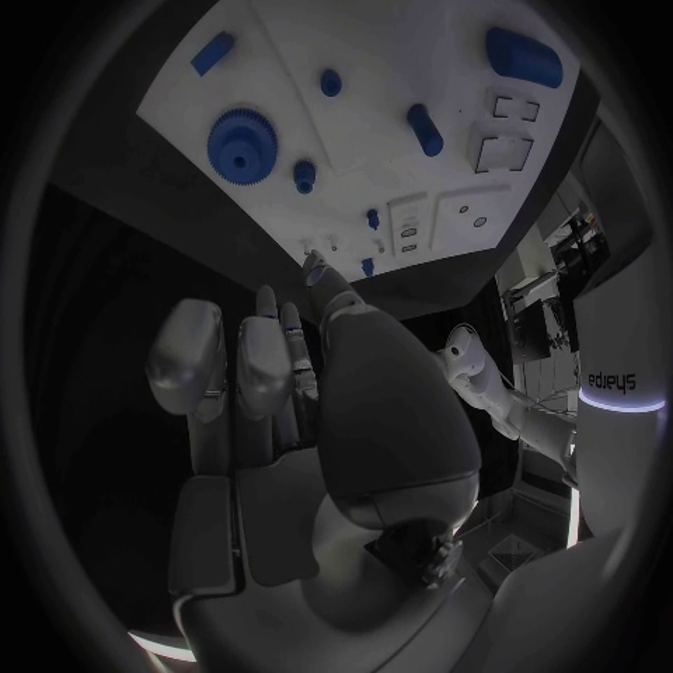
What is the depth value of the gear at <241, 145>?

0.10 meters or so.

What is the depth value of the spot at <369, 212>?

0.22 meters or so.

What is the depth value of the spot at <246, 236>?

0.23 meters or so.

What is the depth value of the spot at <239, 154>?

0.11 meters or so.

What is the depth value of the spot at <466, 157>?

0.14 meters or so.

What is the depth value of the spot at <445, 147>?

0.13 meters or so.

